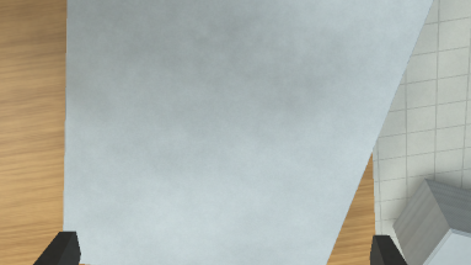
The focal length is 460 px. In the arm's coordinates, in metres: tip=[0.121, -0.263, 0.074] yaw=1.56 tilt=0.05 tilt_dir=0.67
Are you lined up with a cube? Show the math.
Cube: at (451, 237)
Going straight down, the gripper lands at: (228, 125)
Offset right in the image: about 0.111 m
Offset up in the image: about -0.057 m
Image right, in the arm's axes = (cos(yaw), sin(yaw)) = (cos(1.56), sin(1.56)) = (0.011, 1.000)
Image up, in the arm's axes = (-sin(yaw), cos(yaw)) = (-1.000, 0.011)
Move = offset right * image right + offset up * image up = 0.111 * (0.011, 1.000) + (-0.057) * (-1.000, 0.011) = (0.058, 0.110) m
Target = tip + move = (0.121, -0.263) + (0.058, 0.110) = (0.179, -0.153) m
Length of the move = sqrt(0.058^2 + 0.110^2) = 0.124 m
Lined up (within 0.02 m)? 0.124 >= 0.02, so no
